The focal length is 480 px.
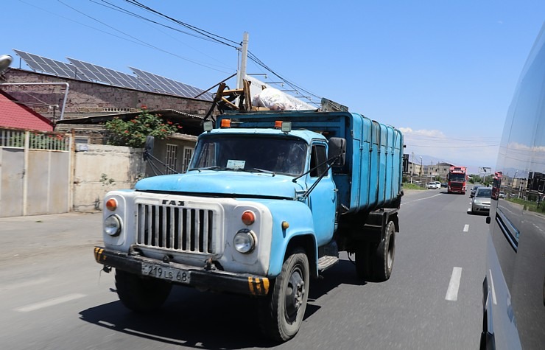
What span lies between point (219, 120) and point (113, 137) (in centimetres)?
1084

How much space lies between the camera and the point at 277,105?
28.2 feet

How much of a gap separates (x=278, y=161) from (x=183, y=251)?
1715 mm

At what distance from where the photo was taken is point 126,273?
523 centimetres

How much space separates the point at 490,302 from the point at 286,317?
2.16 m

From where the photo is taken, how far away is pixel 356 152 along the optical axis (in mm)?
6707

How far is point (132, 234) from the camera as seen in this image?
4.85 meters

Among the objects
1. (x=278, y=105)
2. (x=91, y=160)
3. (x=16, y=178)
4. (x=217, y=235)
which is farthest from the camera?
(x=91, y=160)

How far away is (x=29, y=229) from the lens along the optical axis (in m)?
11.0

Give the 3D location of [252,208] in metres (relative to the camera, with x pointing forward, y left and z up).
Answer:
(4.28, 0.17, -0.30)

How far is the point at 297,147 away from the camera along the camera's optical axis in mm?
5758

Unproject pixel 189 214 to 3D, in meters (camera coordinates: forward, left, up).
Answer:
(4.54, 0.78, -0.37)

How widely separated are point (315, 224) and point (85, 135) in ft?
48.0

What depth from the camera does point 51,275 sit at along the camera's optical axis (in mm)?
7203

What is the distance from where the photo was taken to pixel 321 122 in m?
6.83

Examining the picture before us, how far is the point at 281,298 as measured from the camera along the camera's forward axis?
177 inches

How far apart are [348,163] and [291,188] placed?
1742 mm

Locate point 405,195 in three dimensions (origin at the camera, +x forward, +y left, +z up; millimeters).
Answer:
(46500, -12826, -1990)

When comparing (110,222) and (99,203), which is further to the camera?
(99,203)

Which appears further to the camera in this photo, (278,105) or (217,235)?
(278,105)

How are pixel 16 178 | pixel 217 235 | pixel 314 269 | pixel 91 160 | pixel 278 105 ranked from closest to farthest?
pixel 217 235 < pixel 314 269 < pixel 278 105 < pixel 16 178 < pixel 91 160

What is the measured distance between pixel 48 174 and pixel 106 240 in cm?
952

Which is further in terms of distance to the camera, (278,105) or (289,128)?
(278,105)
